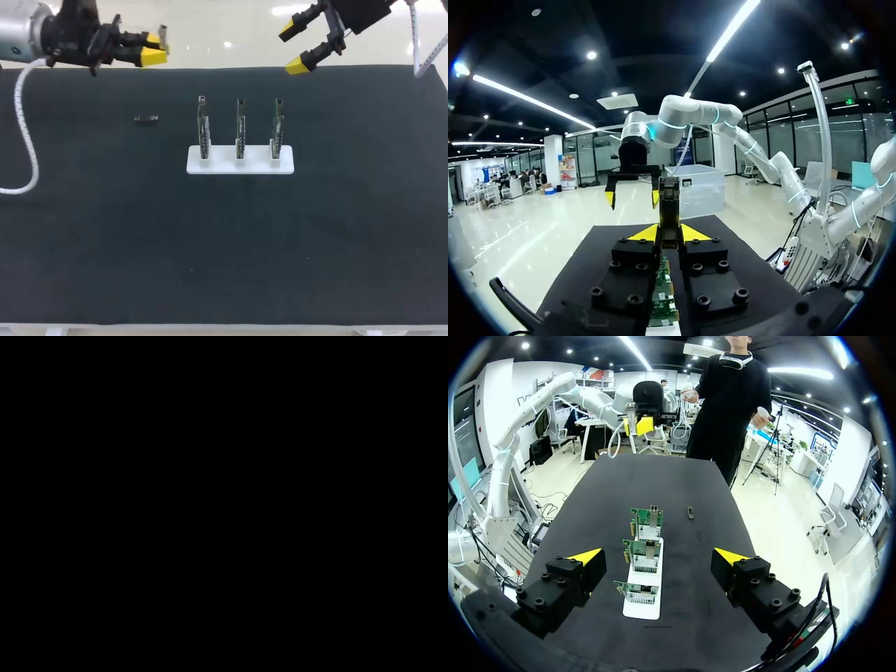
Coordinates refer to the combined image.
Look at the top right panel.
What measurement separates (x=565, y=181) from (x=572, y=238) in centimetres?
427.7

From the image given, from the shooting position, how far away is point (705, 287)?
0.173 feet

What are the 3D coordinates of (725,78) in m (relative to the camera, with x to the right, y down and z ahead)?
(1.173, -2.086, 2.706)

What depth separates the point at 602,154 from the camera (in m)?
5.34

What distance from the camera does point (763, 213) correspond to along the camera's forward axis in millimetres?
2246

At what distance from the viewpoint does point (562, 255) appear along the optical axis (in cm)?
127.1

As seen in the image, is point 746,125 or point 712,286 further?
point 746,125

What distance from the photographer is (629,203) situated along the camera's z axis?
3.33 m

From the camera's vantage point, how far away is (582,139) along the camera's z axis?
513.4 cm

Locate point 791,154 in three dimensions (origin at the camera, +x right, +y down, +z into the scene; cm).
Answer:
(325.0, -42.4, 309.7)

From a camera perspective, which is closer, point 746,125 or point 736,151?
point 746,125

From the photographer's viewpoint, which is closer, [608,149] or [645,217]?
[645,217]

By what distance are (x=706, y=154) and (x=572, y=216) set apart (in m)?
4.99

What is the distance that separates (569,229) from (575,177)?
12.381 feet

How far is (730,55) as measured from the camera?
1.87 meters

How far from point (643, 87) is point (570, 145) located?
4.32m

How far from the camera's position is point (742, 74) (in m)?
2.46
